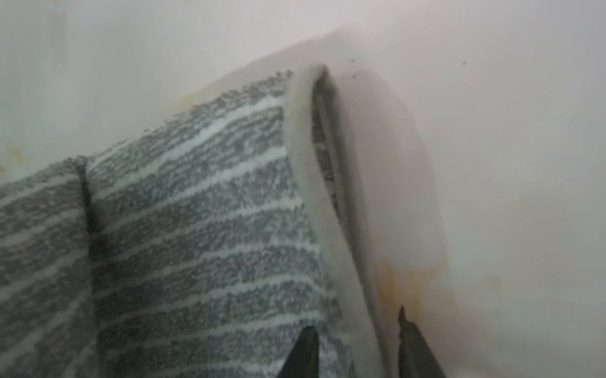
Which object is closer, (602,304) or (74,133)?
(602,304)

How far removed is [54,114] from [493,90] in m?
0.222

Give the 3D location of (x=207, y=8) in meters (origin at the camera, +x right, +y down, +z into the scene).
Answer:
(-0.035, -0.064, 0.127)

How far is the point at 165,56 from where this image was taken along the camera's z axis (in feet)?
0.474

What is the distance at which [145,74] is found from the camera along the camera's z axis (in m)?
0.153

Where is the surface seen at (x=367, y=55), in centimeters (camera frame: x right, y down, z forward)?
(1.9, -3.8, 9.5)

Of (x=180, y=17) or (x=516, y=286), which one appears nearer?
(x=516, y=286)

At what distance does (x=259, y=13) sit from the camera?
4.49 inches

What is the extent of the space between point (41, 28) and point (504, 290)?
0.815ft

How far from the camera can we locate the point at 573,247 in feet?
0.243

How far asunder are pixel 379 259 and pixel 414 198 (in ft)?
0.074

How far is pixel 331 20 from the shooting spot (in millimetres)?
99

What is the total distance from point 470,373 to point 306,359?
50 mm

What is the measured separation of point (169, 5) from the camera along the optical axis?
0.139 metres

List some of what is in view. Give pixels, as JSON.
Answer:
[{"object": "dishcloth", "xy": [194, 225]}]

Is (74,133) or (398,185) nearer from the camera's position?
(398,185)

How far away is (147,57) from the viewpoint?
15.1 centimetres

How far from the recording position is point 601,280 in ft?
0.236
